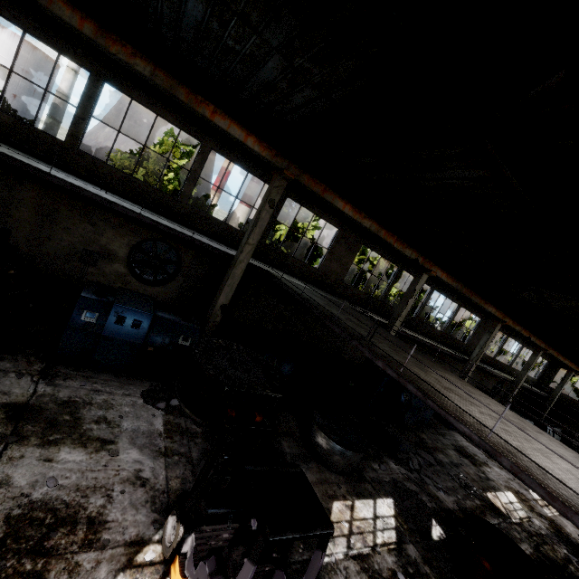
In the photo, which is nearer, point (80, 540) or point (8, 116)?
point (80, 540)

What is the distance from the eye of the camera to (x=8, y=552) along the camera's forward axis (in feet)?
12.6

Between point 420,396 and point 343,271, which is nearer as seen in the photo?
point 420,396

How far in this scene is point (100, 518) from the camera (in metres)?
4.71

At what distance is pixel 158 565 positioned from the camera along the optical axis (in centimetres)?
449

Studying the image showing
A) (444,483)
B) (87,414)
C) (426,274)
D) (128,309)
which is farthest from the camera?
(426,274)

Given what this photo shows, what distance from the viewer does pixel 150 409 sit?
24.5 ft

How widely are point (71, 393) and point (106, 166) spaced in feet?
27.9

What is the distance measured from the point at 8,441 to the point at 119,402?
222cm

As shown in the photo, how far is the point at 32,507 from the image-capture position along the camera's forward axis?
174 inches

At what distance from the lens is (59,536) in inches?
167

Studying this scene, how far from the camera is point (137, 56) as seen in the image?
320 inches

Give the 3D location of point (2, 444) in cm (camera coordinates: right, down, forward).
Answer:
(-499, 270, 503)

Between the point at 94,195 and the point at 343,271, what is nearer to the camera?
the point at 94,195

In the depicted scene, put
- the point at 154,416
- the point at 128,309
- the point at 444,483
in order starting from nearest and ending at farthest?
1. the point at 154,416
2. the point at 128,309
3. the point at 444,483

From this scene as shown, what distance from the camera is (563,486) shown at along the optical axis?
160 inches

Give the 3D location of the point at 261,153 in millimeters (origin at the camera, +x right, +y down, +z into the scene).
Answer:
(-1021, -4876, 10367)

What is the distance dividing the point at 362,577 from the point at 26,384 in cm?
825

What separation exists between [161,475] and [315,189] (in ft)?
34.1

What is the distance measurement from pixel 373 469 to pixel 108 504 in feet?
26.2

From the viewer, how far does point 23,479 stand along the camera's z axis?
4.70 meters

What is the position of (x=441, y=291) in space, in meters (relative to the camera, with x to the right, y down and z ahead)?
(11.58, 0.17, 22.00)

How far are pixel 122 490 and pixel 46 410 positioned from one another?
96.9 inches
